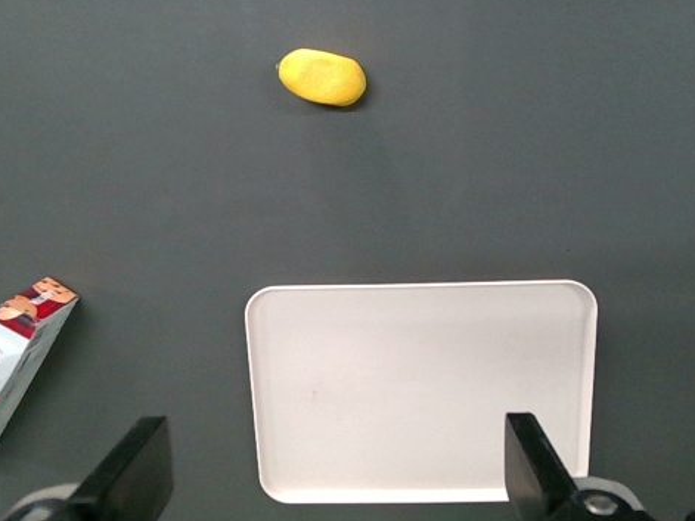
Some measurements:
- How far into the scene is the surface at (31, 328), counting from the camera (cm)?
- The distance from the camera to the surface at (31, 328) comes out to 57.1 cm.
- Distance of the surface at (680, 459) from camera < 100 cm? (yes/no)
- yes
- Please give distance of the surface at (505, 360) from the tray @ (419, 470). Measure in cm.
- The actual distance between the surface at (505, 360) and the tray @ (419, 470) is close to 16.4 cm.
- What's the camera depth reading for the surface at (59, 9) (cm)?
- Seen from the camera, the surface at (59, 9) lies at a depth of 56.7 cm.
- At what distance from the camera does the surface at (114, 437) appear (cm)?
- The camera is separated from the surface at (114, 437) by 68.5 cm.
